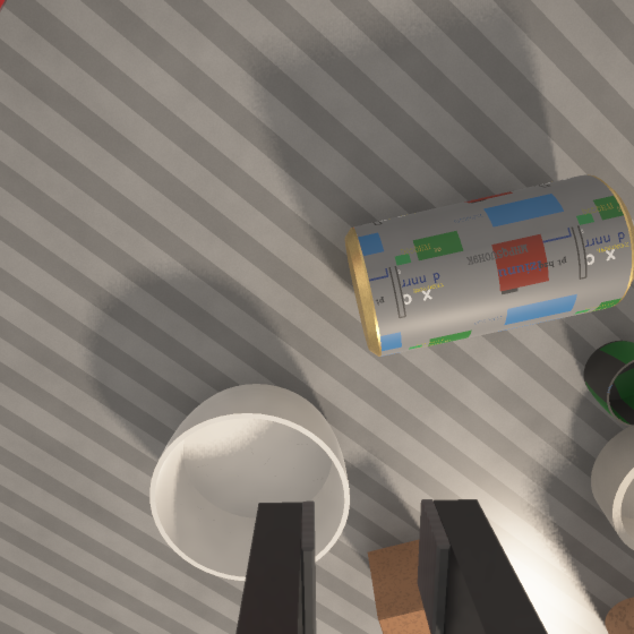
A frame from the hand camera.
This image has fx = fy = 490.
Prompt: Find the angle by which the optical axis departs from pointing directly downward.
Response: 18 deg

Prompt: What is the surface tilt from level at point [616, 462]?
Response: 84 deg

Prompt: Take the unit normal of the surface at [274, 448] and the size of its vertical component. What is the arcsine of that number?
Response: 90 deg

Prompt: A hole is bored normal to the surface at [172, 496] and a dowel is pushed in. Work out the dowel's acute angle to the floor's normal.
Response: 85 deg

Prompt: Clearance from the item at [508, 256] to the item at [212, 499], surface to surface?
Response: 5.2 cm

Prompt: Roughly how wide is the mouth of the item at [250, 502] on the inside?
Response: 10.3 cm

